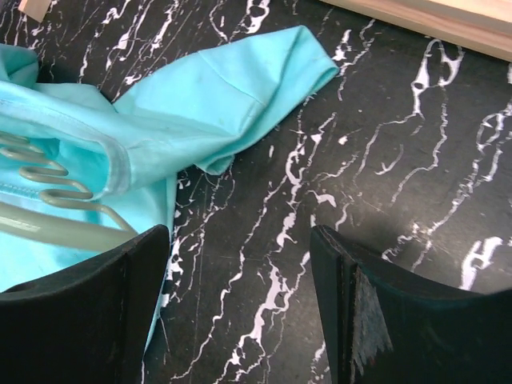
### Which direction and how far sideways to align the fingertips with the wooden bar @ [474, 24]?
That's 5.8 inches right.

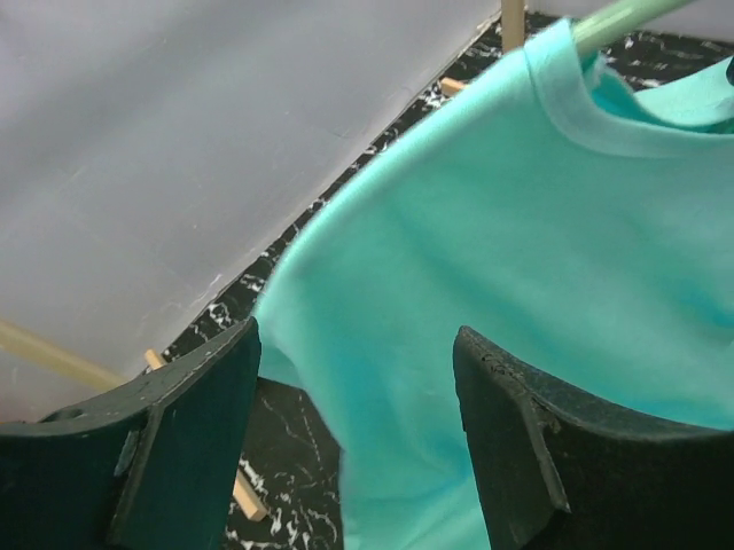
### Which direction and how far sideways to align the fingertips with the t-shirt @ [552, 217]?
That's 3.3 inches right.

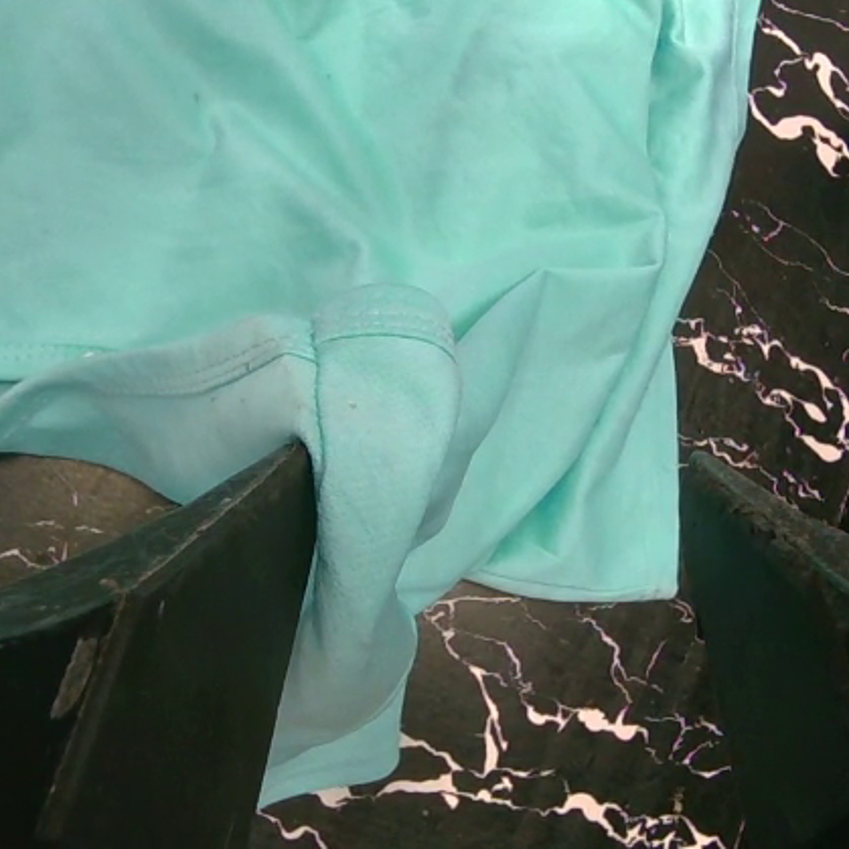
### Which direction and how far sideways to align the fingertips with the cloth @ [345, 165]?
That's 2.4 inches left.

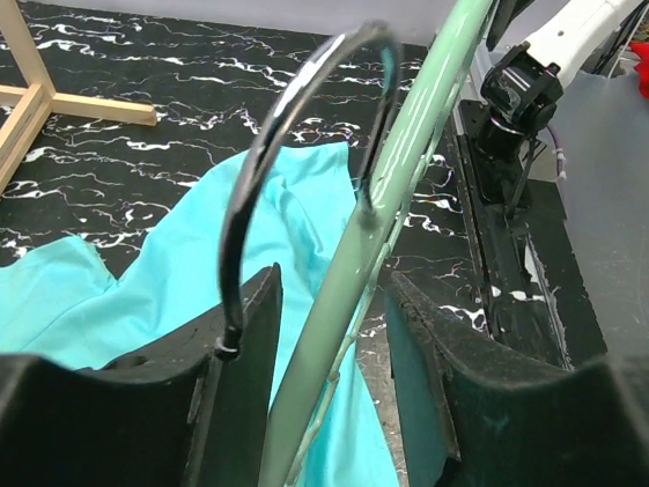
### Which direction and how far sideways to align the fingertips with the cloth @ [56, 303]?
That's 10.1 inches left.

